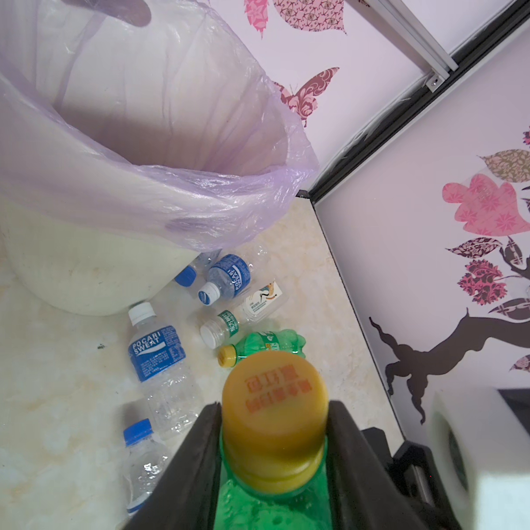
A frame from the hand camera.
To shift the view from the yellow-capped green bottle at (x=273, y=444) toward the Pocari bottle at (x=156, y=350), should the camera pan left or right?
Answer: left
Rotating the picture 90 degrees counterclockwise, which would sit farther right, the blue-capped bottle at (x=229, y=274) or the yellow-capped green bottle at (x=273, y=444)?
Answer: the yellow-capped green bottle
Panning a tight window horizontally from the Pocari bottle at (x=156, y=350) toward the yellow-capped green bottle at (x=273, y=444): is that a pan to the left or right?
Answer: right
